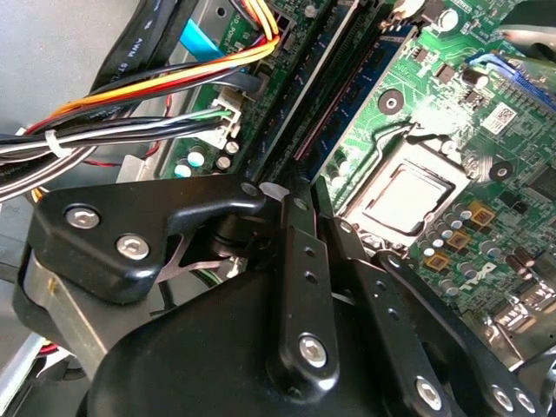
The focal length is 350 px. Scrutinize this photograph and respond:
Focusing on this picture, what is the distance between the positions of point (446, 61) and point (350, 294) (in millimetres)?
117

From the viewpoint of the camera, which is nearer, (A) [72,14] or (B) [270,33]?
(B) [270,33]

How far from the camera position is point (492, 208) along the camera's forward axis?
192 millimetres

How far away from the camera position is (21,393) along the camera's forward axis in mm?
172

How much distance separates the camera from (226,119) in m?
0.141

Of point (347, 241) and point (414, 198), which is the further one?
point (414, 198)

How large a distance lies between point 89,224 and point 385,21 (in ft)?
0.414

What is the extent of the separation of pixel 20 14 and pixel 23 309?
140 mm

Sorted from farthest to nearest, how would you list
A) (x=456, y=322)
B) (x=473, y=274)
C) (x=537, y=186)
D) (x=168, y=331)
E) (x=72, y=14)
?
1. (x=473, y=274)
2. (x=537, y=186)
3. (x=72, y=14)
4. (x=456, y=322)
5. (x=168, y=331)

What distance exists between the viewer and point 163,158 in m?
0.179

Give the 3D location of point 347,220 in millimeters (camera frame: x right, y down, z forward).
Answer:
(39, 8, 188)

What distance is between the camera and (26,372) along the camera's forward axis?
6.22 inches

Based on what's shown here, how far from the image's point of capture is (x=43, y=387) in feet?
0.651

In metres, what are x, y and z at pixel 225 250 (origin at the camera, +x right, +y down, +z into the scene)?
(-0.017, 0.014, 0.111)

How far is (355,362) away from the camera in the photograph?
7.6 centimetres

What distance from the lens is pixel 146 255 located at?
7.4 cm

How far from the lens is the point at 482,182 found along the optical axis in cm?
18.3

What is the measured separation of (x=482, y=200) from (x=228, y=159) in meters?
0.140

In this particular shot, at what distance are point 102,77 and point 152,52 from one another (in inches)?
0.69

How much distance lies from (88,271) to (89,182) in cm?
14.2

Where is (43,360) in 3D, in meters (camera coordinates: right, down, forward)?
(-0.109, 0.072, 0.159)

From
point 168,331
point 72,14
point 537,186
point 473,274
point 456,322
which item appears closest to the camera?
point 168,331

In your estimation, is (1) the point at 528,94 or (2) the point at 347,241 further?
(1) the point at 528,94
